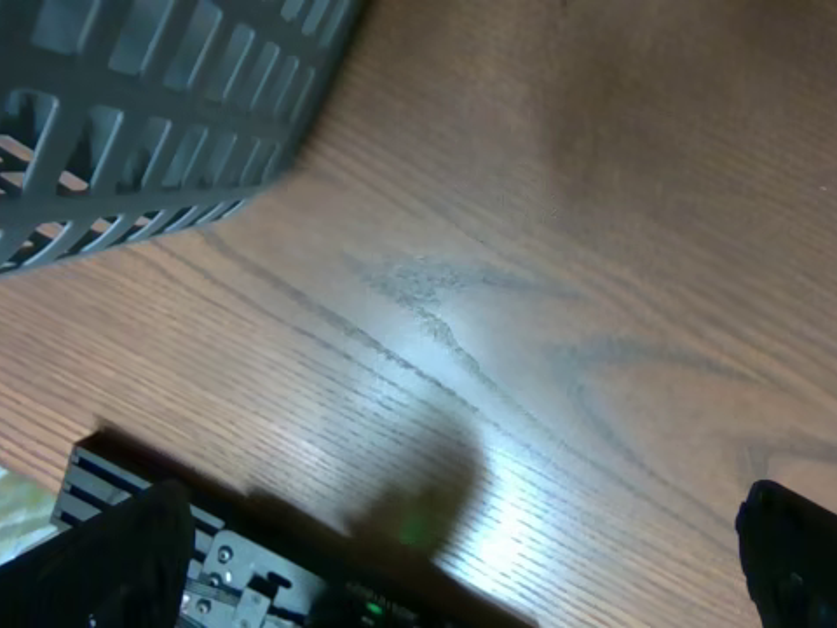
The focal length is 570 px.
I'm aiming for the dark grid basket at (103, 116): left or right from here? Left.
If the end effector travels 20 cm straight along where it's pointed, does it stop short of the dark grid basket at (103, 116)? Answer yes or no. No.
